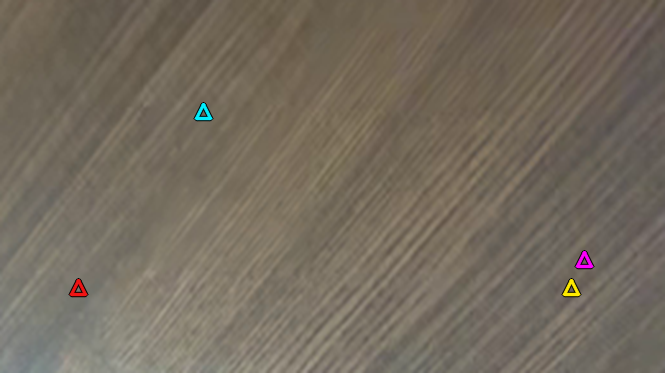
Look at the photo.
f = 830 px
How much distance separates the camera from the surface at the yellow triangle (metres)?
0.298 m.
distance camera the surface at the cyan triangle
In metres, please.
0.332 m.
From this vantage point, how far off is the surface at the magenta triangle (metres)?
0.299 m.
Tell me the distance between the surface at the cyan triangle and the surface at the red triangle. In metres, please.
0.090 m.
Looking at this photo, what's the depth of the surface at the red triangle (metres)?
0.333 m.
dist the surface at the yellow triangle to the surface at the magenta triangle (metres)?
0.010 m.
